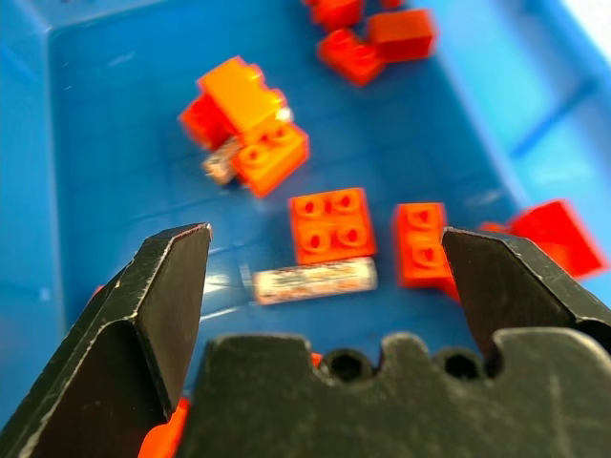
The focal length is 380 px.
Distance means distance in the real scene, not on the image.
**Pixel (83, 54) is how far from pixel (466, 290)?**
Around 238 mm.

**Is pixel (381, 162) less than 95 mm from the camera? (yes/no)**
No

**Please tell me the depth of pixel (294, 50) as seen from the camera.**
It's 207 mm away.

